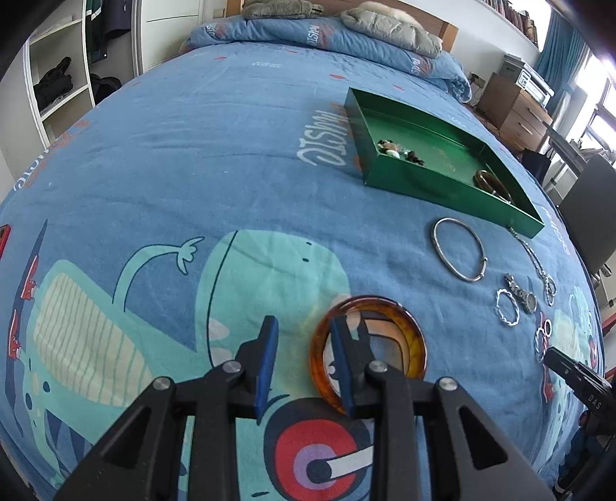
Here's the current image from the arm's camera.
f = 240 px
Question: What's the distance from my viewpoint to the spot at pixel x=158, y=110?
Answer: About 25.8 cm.

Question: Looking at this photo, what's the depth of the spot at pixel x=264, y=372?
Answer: About 7.8 cm.

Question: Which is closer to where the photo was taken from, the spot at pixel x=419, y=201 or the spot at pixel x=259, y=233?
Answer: The spot at pixel x=259, y=233.

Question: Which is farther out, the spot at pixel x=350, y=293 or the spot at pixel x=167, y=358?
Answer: The spot at pixel x=350, y=293.

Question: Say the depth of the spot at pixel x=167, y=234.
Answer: About 15.1 cm.

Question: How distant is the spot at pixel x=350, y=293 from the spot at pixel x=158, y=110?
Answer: About 37.5 cm.

